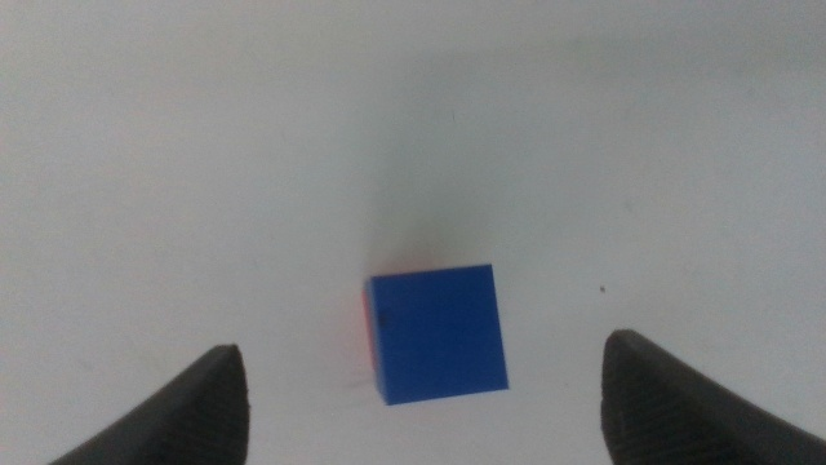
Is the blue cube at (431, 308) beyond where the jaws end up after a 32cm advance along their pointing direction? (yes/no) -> no
